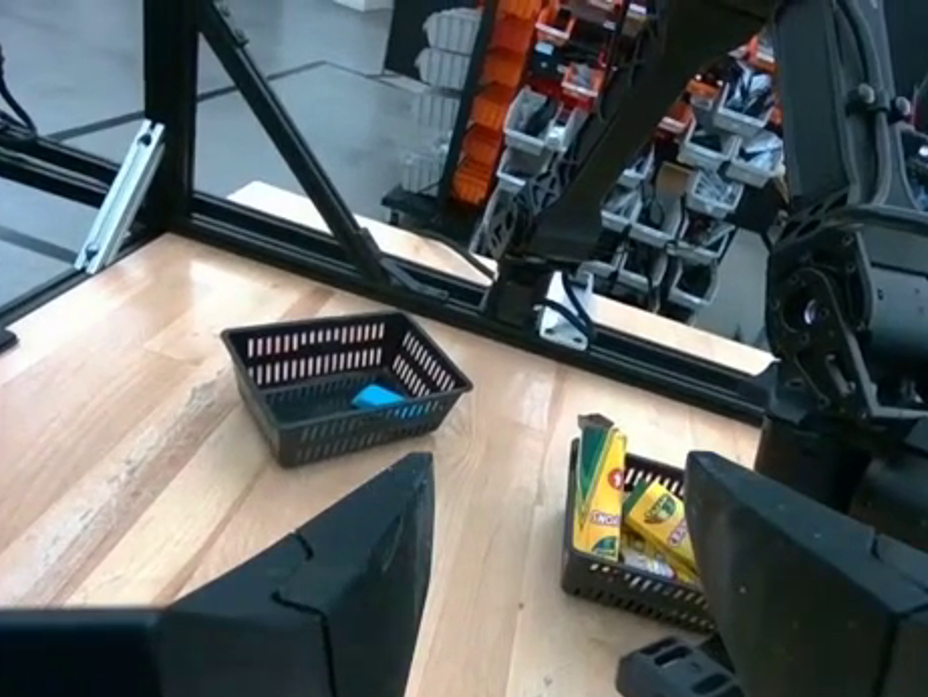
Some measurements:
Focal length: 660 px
the black tray at x=306, y=361 span across: 15.4 centimeters.
